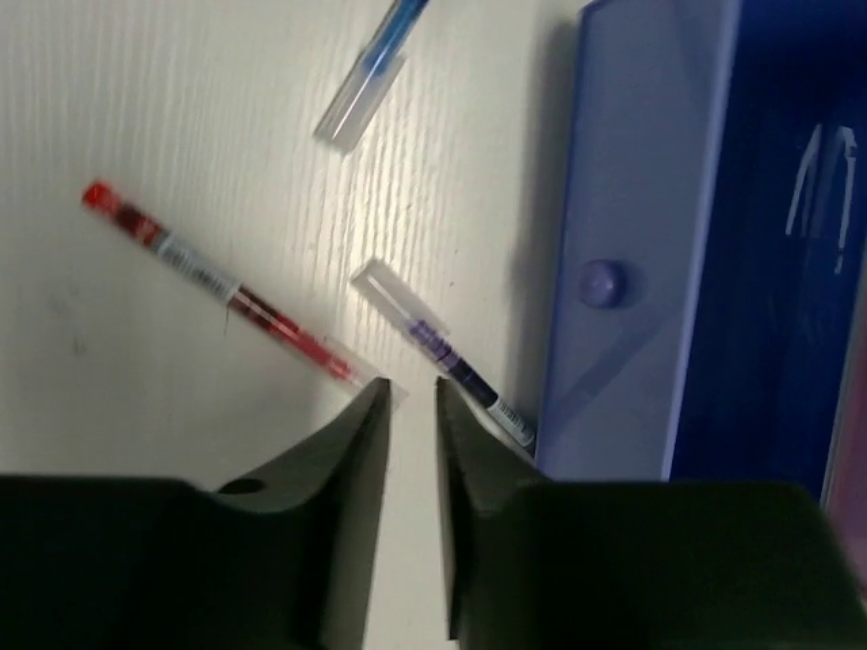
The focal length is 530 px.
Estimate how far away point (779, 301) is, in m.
0.28
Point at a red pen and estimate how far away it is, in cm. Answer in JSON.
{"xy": [335, 359], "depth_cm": 21.9}
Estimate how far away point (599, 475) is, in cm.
21.1
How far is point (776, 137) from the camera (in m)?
0.27
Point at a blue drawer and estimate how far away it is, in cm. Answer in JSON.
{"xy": [729, 362], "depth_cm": 28.8}
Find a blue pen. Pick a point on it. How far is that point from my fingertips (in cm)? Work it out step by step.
Where the fingertips would meet: pixel (411, 392), depth ≈ 14.9 cm
Blue pen: pixel (377, 67), depth ≈ 20.3 cm
Forward = object depth - fingertip depth = 20.3 - 14.9 = 5.4 cm
Right of the fingertips ≈ -1.5 cm
Down from the fingertips ≈ -11.9 cm
Total distance = √(forward² + right² + down²) = √(5.4² + (-1.5)² + (-11.9)²) = 13.2 cm
